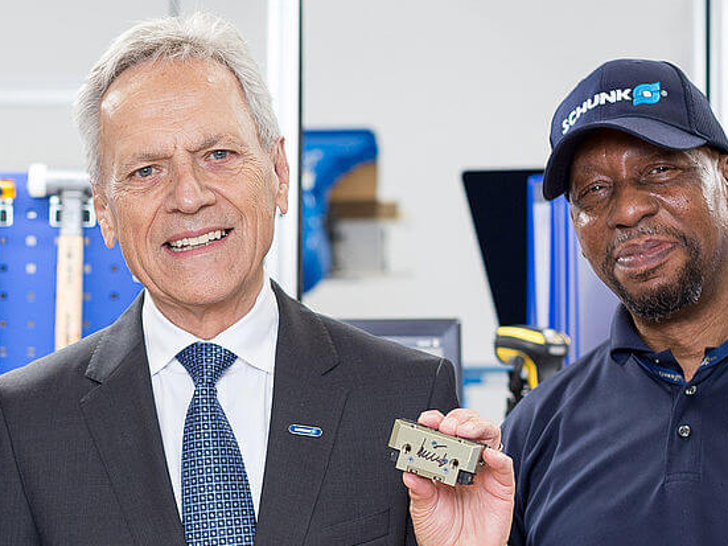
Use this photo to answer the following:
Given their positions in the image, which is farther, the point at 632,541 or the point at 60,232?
the point at 60,232

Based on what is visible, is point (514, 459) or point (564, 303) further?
point (564, 303)

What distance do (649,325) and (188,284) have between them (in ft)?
2.26

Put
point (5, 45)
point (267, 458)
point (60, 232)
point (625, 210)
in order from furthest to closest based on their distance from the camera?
point (5, 45) > point (60, 232) > point (625, 210) > point (267, 458)

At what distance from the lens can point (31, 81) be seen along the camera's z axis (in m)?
4.48

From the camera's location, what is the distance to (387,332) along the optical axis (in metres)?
2.85

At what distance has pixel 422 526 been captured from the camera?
1481 mm

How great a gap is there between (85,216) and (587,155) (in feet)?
3.85

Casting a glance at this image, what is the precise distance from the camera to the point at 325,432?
1.61 meters

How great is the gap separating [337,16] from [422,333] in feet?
7.13

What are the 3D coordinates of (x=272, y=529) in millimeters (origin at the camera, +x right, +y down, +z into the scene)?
(-104, 293, 1536)

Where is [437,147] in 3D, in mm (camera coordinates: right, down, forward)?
(250, -432, 4799)

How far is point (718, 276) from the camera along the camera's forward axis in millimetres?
1897

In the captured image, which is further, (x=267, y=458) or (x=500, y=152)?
(x=500, y=152)

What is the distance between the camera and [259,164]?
169cm

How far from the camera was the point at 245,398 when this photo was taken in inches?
65.3

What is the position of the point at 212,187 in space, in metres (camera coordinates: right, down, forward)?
(-0.18, -0.10, 1.62)

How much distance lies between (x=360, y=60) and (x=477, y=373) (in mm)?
1155

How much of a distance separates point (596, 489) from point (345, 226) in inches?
113

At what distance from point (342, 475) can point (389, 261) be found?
3.12 m

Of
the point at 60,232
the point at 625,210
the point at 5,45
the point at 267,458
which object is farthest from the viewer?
the point at 5,45

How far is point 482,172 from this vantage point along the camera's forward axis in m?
2.92

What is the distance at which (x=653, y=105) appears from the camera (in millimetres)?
1909
